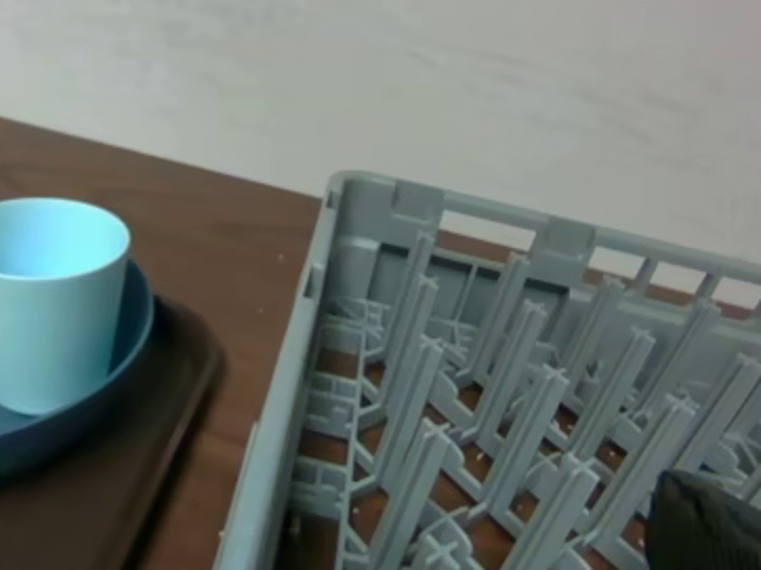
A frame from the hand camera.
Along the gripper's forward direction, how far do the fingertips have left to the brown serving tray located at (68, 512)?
about 14.6 cm
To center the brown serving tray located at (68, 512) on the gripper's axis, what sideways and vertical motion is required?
left 9.7 cm / down 13.2 cm
